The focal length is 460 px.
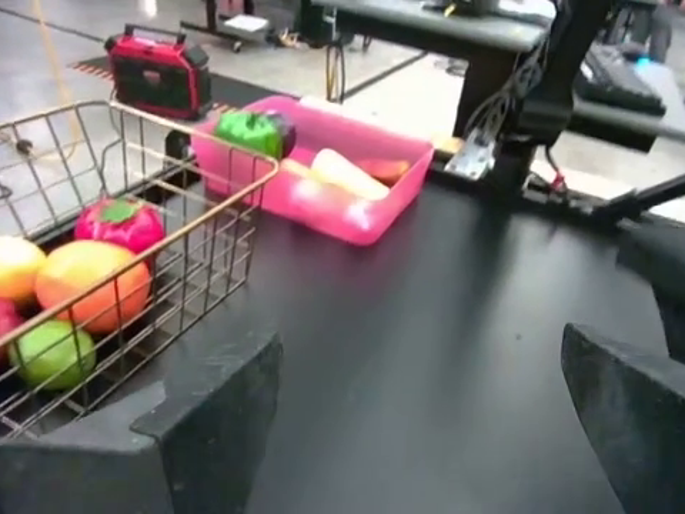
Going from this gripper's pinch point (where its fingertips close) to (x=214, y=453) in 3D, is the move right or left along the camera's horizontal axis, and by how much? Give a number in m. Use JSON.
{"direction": "left", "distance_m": 0.040}

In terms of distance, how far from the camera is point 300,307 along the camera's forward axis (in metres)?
0.43

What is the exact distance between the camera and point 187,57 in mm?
2722

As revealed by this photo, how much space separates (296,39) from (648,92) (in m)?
4.21

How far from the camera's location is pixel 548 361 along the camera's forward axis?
0.40 meters

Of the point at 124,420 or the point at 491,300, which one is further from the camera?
the point at 491,300

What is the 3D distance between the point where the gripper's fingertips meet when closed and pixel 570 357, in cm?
3.3

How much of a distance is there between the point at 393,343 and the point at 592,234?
34.7cm

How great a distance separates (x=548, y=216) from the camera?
23.84 inches

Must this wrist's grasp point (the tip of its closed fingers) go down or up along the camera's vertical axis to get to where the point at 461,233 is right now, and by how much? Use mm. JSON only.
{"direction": "up", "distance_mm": 49}

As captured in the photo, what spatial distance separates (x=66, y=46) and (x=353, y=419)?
4.39 m

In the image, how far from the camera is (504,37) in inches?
33.99

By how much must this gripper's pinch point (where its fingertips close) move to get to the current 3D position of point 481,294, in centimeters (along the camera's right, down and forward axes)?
(12.4, 1.9, 35.8)

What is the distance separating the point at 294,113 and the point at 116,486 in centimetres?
66.4

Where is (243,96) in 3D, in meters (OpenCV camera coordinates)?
(-0.678, -1.109, 3.268)

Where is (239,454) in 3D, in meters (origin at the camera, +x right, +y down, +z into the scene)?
(-0.018, 0.035, 0.083)

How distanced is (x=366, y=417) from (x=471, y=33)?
2.652 ft

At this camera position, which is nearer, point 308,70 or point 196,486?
point 196,486

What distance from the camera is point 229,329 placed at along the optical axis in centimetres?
40.8

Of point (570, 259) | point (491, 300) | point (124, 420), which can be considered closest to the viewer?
point (124, 420)

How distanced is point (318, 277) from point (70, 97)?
125.19 inches

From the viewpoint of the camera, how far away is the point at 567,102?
0.52 m

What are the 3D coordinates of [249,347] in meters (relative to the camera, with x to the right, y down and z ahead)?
(-0.018, 0.018, 0.092)

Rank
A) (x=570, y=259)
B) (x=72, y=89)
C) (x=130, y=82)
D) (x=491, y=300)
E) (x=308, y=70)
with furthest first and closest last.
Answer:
(x=308, y=70), (x=72, y=89), (x=130, y=82), (x=570, y=259), (x=491, y=300)

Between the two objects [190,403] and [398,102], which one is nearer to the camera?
[190,403]

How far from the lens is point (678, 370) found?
7.3 centimetres

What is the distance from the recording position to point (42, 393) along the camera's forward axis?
344mm
